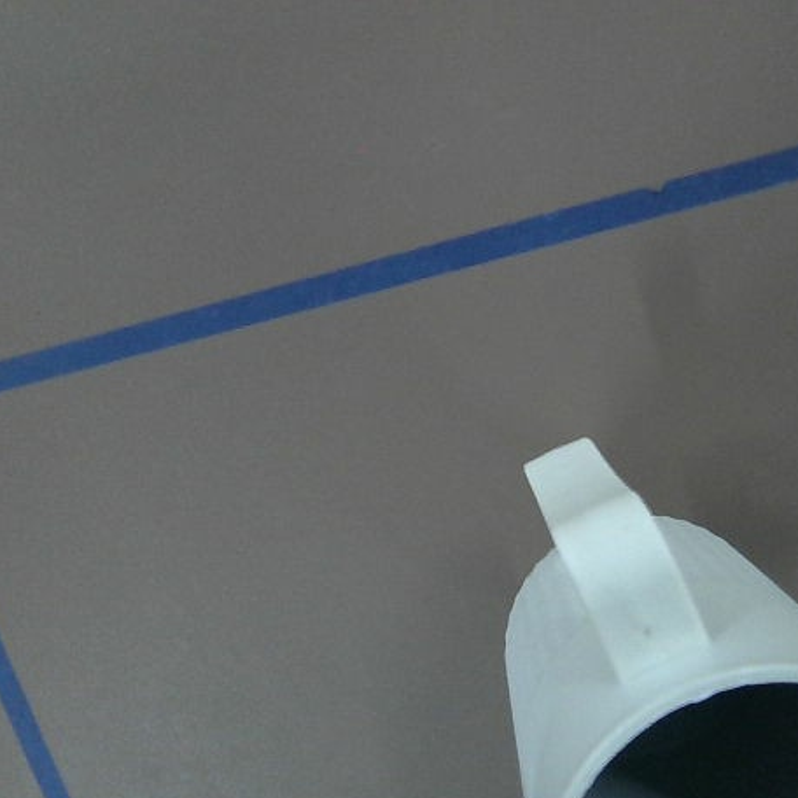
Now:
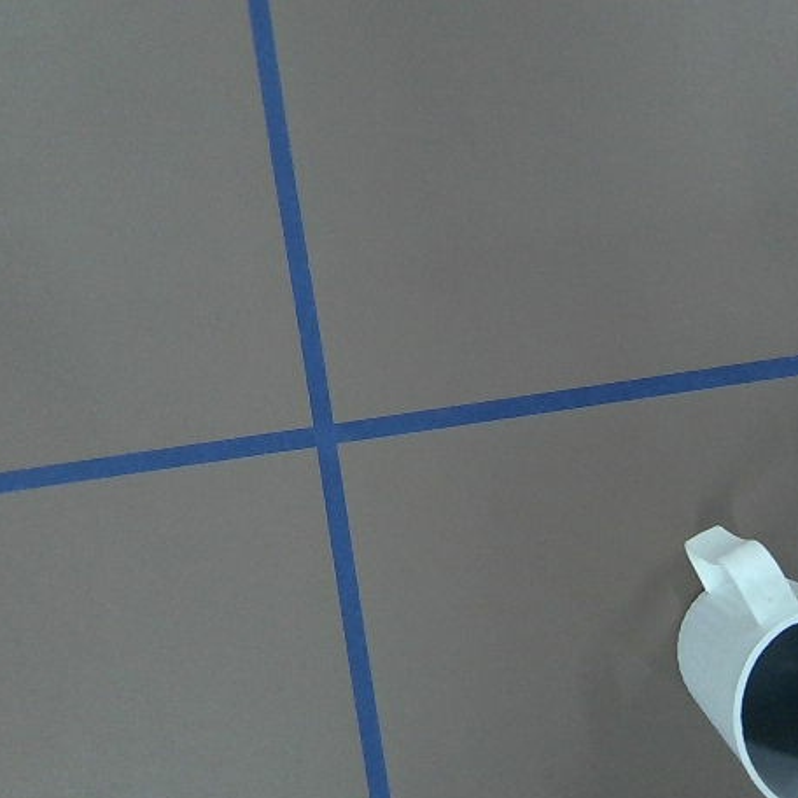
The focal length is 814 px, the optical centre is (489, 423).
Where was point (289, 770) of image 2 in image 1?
out of view
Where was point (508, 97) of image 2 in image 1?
out of view
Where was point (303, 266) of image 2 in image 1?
out of view
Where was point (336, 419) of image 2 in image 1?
out of view
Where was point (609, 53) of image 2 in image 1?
out of view
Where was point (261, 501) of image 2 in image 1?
out of view
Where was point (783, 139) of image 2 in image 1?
out of view
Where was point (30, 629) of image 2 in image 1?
out of view
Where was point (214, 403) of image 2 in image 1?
out of view
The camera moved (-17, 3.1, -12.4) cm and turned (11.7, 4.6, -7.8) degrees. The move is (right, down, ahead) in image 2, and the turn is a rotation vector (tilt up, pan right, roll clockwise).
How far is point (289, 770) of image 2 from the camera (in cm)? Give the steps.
In image 1: out of view, so can't triangulate
Depth by eye ≈ 38.2 cm
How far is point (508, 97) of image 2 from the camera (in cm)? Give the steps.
In image 1: out of view, so can't triangulate
Depth by eye ≈ 37.8 cm
